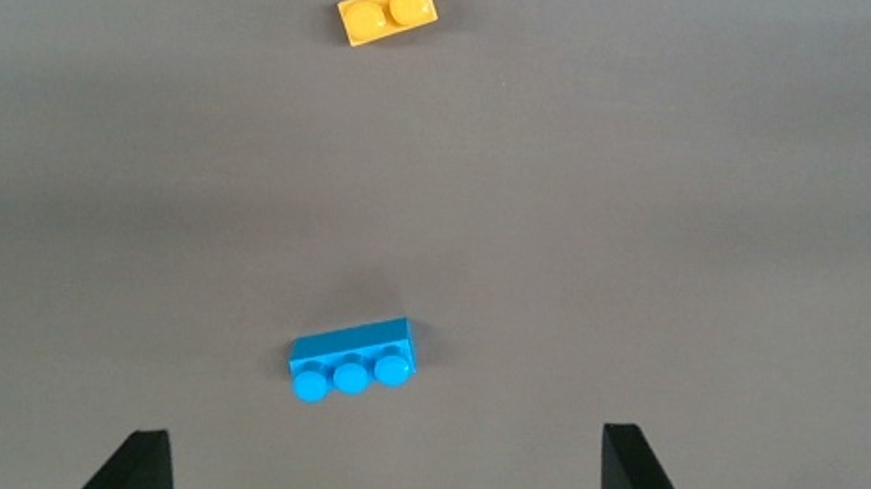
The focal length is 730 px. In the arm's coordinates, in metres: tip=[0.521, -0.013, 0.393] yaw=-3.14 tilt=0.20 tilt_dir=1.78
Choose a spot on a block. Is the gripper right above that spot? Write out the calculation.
Block: pixel (345, 358)
Spot straight below the gripper: (398, 98)
Error right in the image ≈ -0.047 m
Error up in the image ≈ -0.192 m
Image right, in the arm's axes = (cos(yaw), sin(yaw)) = (cos(-3.14), sin(-3.14)) = (-1.000, -0.002)
Image up, in the arm's axes = (-sin(yaw), cos(yaw)) = (0.002, -1.000)
Move = error right · image right + error up · image up = -0.047 · (-1.000, -0.002) + (-0.192) · (0.002, -1.000) = (0.047, 0.192) m
Goal = tip + move = (0.521, -0.013) + (0.047, 0.192) = (0.568, 0.179) m
Distance to move = √(0.047² + 0.192²) = 0.198 m
Lined up (within 0.02 m)? 0.198 ≥ 0.02, so no
